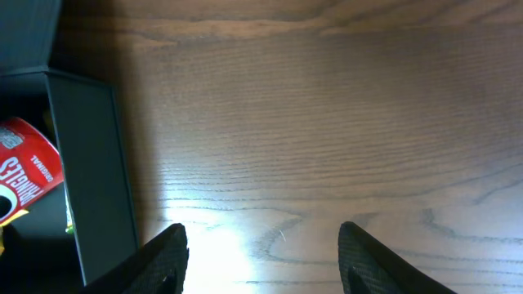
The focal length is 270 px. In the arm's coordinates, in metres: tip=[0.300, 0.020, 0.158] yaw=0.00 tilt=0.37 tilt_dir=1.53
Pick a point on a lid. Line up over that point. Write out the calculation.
Lid: pixel (29, 16)
Where the gripper would land: (256, 170)
Offset right in the image ~ -0.165 m
Offset up in the image ~ 0.122 m
Image right, in the arm's axes = (cos(yaw), sin(yaw)) = (cos(0.00), sin(0.00)) = (1.000, 0.000)
Image up, in the arm's axes = (-sin(yaw), cos(yaw)) = (0.000, 1.000)
Move = offset right * image right + offset up * image up = -0.165 * (1.000, 0.000) + 0.122 * (0.000, 1.000) = (-0.165, 0.122) m
Goal = tip + move = (0.300, 0.020) + (-0.165, 0.122) = (0.135, 0.142) m
Distance to move = sqrt((-0.165)**2 + 0.122**2) = 0.205 m
Already lined up (within 0.02 m)? 0.205 >= 0.02, so no
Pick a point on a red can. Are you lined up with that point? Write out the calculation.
Red can: pixel (31, 175)
Where the gripper would land: (256, 170)
Offset right in the image ~ -0.177 m
Offset up in the image ~ 0.004 m
Image right, in the arm's axes = (cos(yaw), sin(yaw)) = (cos(0.00), sin(0.00)) = (1.000, 0.000)
Image up, in the arm's axes = (-sin(yaw), cos(yaw)) = (0.000, 1.000)
Move = offset right * image right + offset up * image up = -0.177 * (1.000, 0.000) + 0.004 * (0.000, 1.000) = (-0.177, 0.004) m
Goal = tip + move = (0.300, 0.020) + (-0.177, 0.004) = (0.123, 0.024) m
Distance to move = sqrt((-0.177)**2 + 0.004**2) = 0.177 m
Lined up (within 0.02 m)? 0.177 >= 0.02, so no
